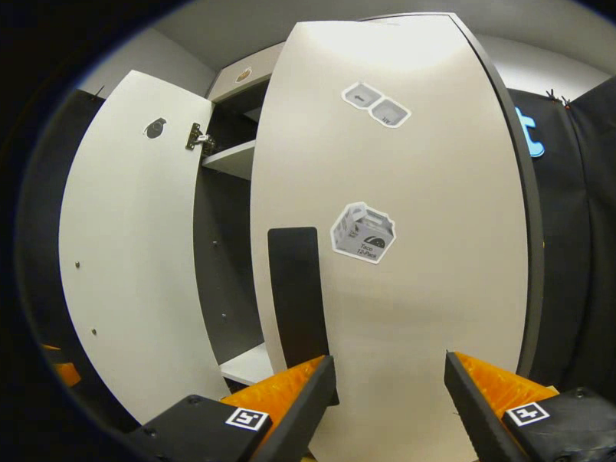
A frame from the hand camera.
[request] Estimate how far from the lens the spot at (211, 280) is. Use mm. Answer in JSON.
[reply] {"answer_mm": 424}
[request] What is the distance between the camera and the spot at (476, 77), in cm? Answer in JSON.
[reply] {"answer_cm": 19.6}
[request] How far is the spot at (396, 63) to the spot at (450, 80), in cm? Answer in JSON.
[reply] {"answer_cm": 7.3}
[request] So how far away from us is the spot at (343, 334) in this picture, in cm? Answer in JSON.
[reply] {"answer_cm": 23.2}
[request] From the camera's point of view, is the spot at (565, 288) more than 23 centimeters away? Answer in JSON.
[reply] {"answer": true}
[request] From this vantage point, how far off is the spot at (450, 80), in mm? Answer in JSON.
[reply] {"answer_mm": 207}
